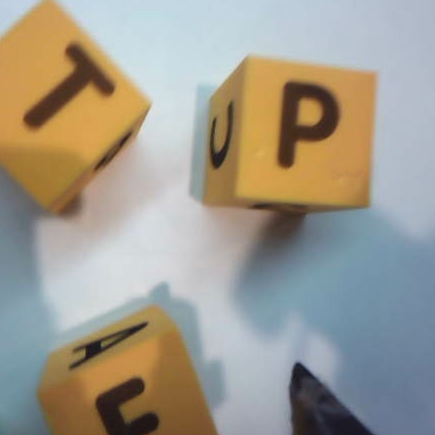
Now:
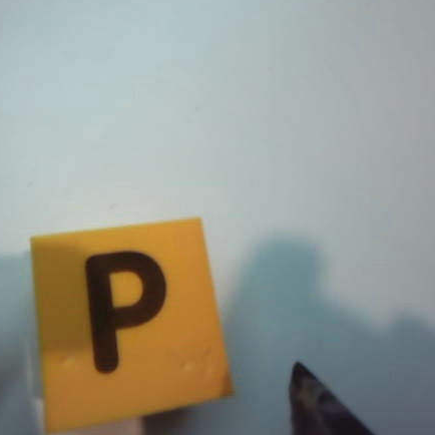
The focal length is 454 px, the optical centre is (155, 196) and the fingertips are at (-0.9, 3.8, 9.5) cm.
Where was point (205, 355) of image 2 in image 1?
[356, 175]
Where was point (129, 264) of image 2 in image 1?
[317, 94]
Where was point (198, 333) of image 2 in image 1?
[355, 159]
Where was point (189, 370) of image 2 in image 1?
[341, 182]
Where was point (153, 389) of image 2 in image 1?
[314, 188]
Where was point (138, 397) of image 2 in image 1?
[301, 190]
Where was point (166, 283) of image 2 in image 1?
[340, 116]
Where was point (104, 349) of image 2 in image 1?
[285, 151]
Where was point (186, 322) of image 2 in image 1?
[348, 148]
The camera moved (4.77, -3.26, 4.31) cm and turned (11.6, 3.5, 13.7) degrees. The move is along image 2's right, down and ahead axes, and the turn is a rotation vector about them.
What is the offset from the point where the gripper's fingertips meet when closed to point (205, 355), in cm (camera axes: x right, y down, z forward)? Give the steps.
Match in image 1: (356, 175)
Lens distortion: small
With the camera's turn undone = (356, 175) rotated by (-11.6, -3.5, -13.7) degrees = (324, 223)
Shift in y = 223 - 355 = -132 px
Pixels from centre = 223 - 196 = 27 px
Depth = (focal length * move down - pixels from centre * move ahead) / shift = (454 * (-3.26) - 27 * 4.31) / (-132) = (-1480.04 - 116.37) / (-132) = -1596.41 / (-132) = 12.1 cm
Right of the camera = (x - centre x) * depth / focal length = (205 - 155) * 12.1 / 454 = 1.3 cm
Down from the camera = (y - centre y) * depth / focal length = (355 - 196) * 12.1 / 454 = 4.2 cm
Offset = (right, down, depth) - fingertips = (1.3, 4.2, 12.1) - (-0.9, 3.8, 9.5) = (2.2, 0.4, 2.6) cm
If I closed now, would that point be between the fingertips? no
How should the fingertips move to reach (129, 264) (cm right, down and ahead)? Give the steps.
Match in image 1: (317, 94)
Lens distortion: small
With the camera's turn undone = (317, 94) rotated by (-11.6, -3.5, -13.7) degrees = (266, 157)
Shift in x = 266 - 129 = 137 px
Pixels from centre = 266 - 155 = 111 px
Depth = (focal length * move right - pixels from centre * move ahead) / shift = (454 * 4.77 - 111 * 4.31) / 137 = (2165.58 - 478.41) / 137 = 1687.17 / 137 = 12.3 cm
Right of the camera = (x - centre x) * depth / focal length = (129 - 155) * 12.3 / 454 = -0.7 cm
Down from the camera = (y - centre y) * depth / focal length = (264 - 196) * 12.3 / 454 = 1.8 cm
Offset = (right, down, depth) - fingertips = (-0.7, 1.8, 12.3) - (-0.9, 3.8, 9.5) = (0.2, -2.0, 2.8) cm
If I closed now, would that point be between the fingertips? no
